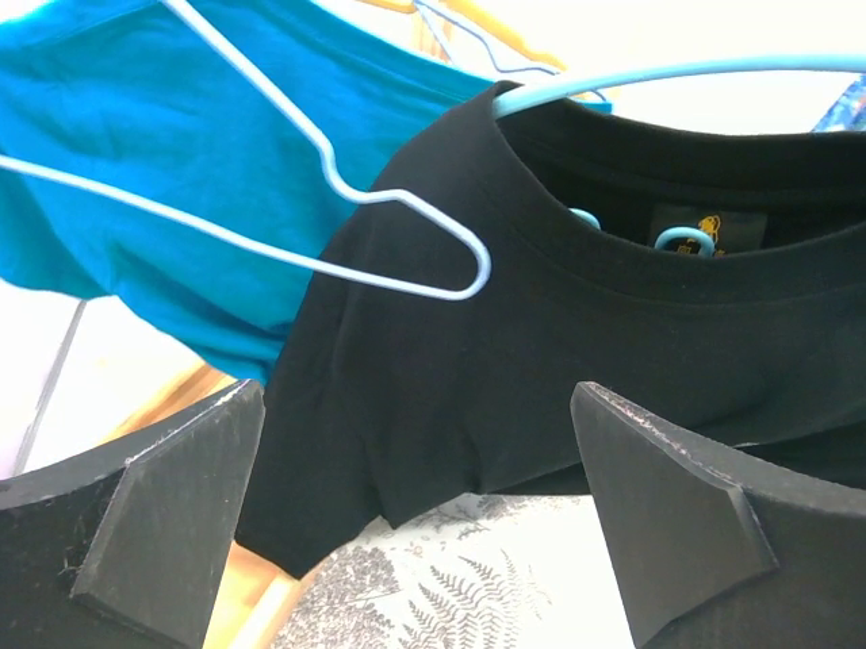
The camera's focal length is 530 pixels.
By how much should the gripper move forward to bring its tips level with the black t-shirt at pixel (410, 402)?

8.6 centimetres

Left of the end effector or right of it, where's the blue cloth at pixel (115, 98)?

Left

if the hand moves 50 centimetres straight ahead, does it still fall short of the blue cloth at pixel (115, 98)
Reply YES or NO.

NO

